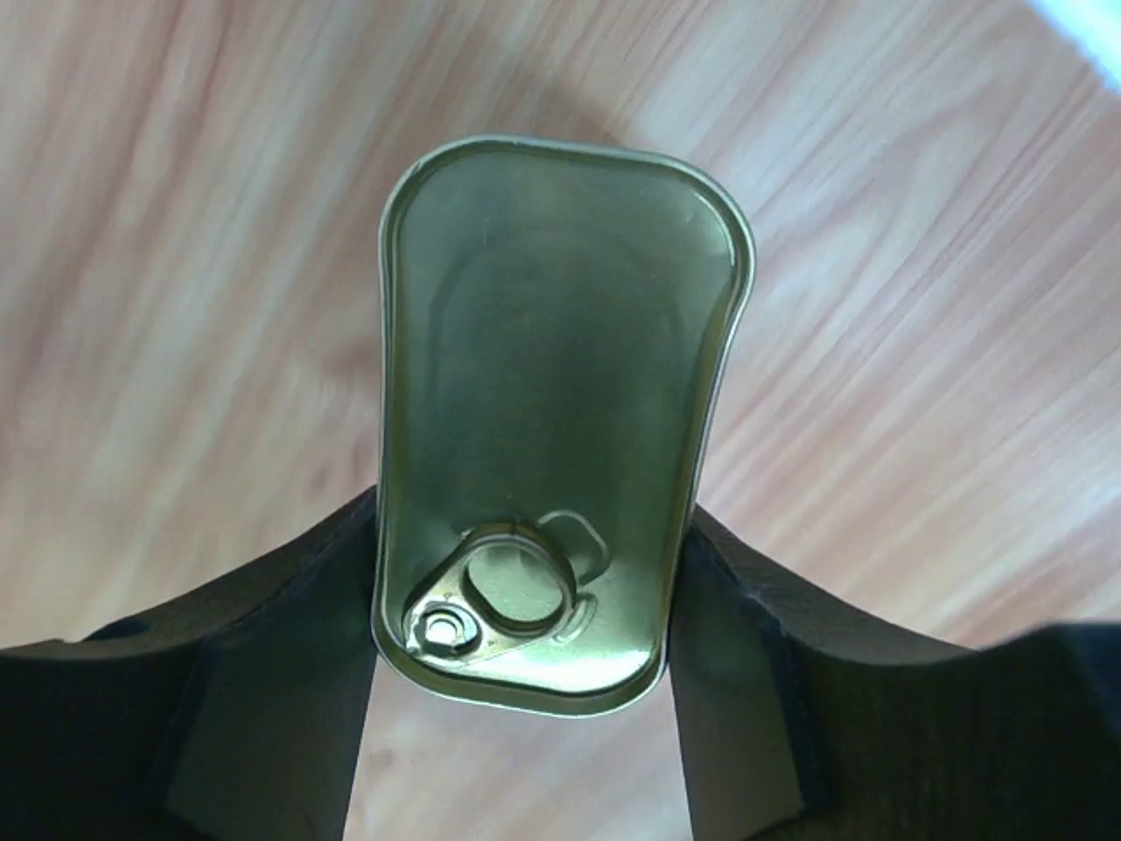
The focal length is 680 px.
Input: Estimate the gold tin at <566, 284>'s real width, not how big it looks in the image.
Output: 5.3 centimeters.
Input: Estimate how far from the lens the gold tin at <566, 284> is.
Output: 10.7 centimeters.
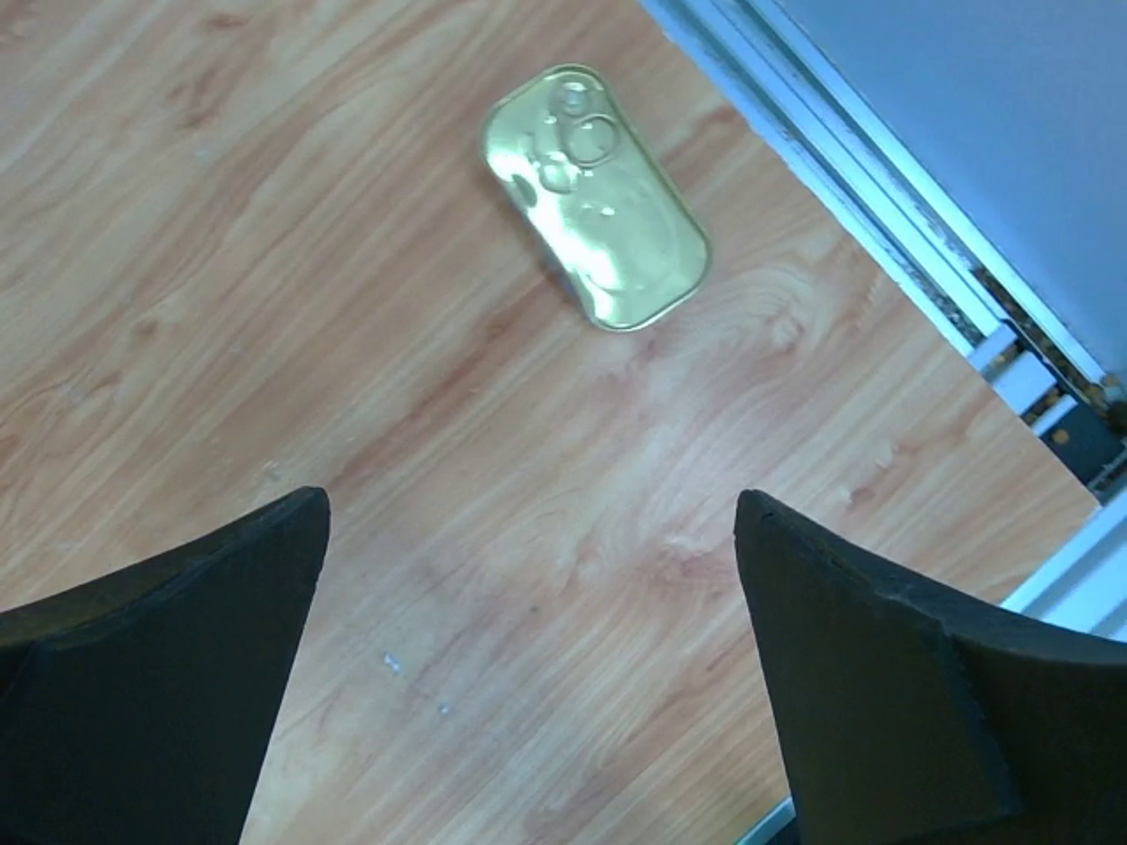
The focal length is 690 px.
Input: Estimate how far from the lens the gold tin at <560, 145> is.
Output: 25.9 centimeters.
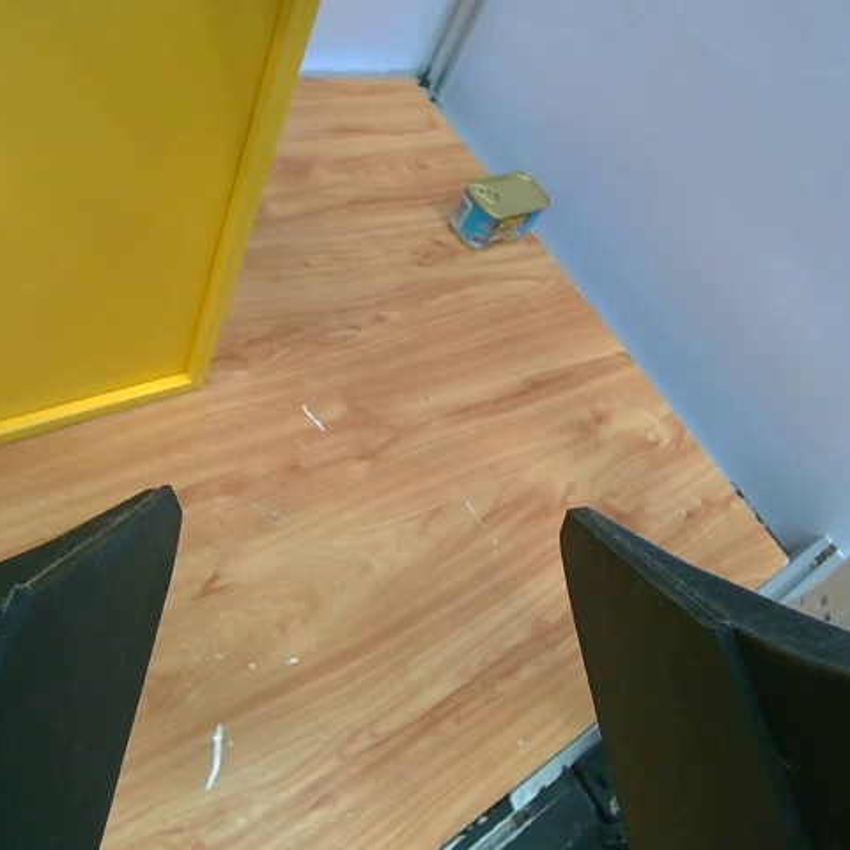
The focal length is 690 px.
Input: Estimate how far from the lens the tin at <496, 211> is.
Output: 69.4 centimeters.
